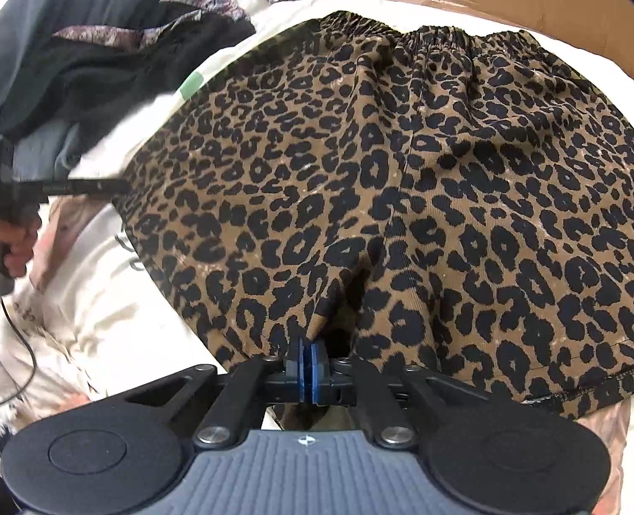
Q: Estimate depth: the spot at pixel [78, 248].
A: 27.6 centimeters
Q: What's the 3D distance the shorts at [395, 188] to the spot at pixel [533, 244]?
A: 10.6 centimeters
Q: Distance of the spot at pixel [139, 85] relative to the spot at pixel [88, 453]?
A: 49.1 centimeters
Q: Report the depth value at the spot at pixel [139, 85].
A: 36.0 centimeters
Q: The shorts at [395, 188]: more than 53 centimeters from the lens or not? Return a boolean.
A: false
